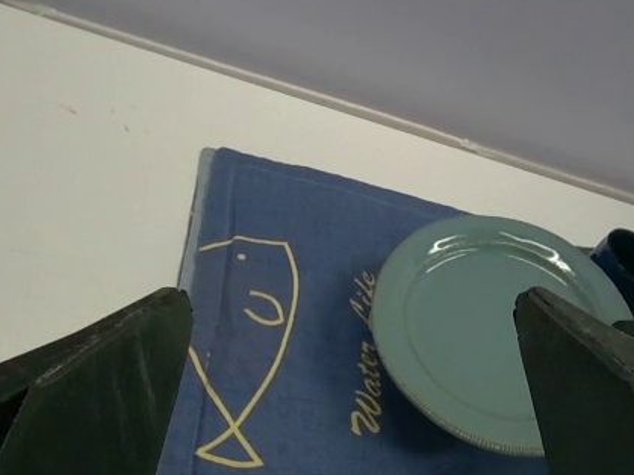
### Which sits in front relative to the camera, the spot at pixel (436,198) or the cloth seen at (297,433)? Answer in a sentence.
Measured from the camera, the closer of the spot at pixel (436,198) and the cloth seen at (297,433) is the cloth seen at (297,433).

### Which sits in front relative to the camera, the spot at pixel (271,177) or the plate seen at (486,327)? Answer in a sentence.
Measured from the camera, the closer of the spot at pixel (271,177) and the plate seen at (486,327) is the plate seen at (486,327).

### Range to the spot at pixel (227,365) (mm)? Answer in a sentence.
The z-distance from the camera to the spot at pixel (227,365) is 462 mm.

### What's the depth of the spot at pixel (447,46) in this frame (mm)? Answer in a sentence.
The spot at pixel (447,46) appears at a camera distance of 699 mm.

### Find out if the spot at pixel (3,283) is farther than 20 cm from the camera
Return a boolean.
true

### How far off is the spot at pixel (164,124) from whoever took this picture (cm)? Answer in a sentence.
The camera is separated from the spot at pixel (164,124) by 61.3 cm.

